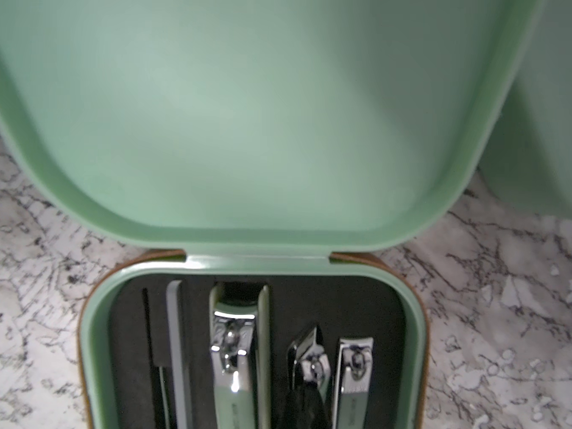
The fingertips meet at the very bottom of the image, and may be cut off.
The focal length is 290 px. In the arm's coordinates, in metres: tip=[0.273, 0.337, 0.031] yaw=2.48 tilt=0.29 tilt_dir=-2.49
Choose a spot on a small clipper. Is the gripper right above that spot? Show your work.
Small clipper: at (352, 377)
Spot straight below the gripper: (303, 372)
Error right in the picture ≈ 0.017 m
Error up in the picture ≈ 0.008 m
Picture right, in the arm's axes = (cos(yaw), sin(yaw)) = (cos(2.48), sin(2.48)) = (-0.789, 0.614)
Picture up, in the arm's axes = (-sin(yaw), cos(yaw)) = (-0.614, -0.789)
Move = error right × picture right + error up × picture up = 0.017 × (-0.789, 0.614) + 0.008 × (-0.614, -0.789) = (-0.018, 0.004) m
Target = tip + move = (0.273, 0.337) + (-0.018, 0.004) = (0.255, 0.341) m
Distance to move = √((-0.018)² + 0.004²) = 0.018 m
Lined up (within 0.02 m)? 0.018 < 0.02, so yes
